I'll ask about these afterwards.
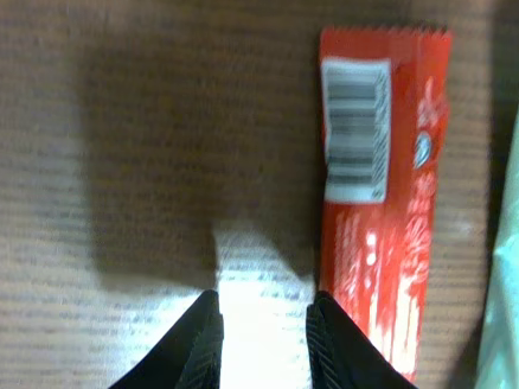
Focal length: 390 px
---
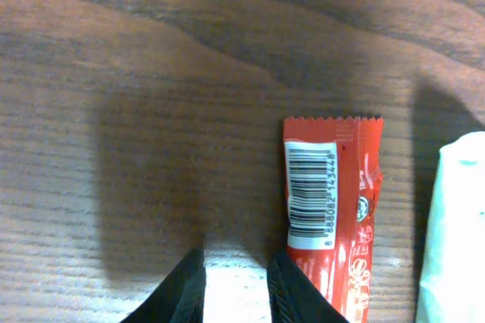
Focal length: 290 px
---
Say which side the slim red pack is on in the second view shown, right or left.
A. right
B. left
A.

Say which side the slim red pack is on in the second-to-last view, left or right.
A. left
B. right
B.

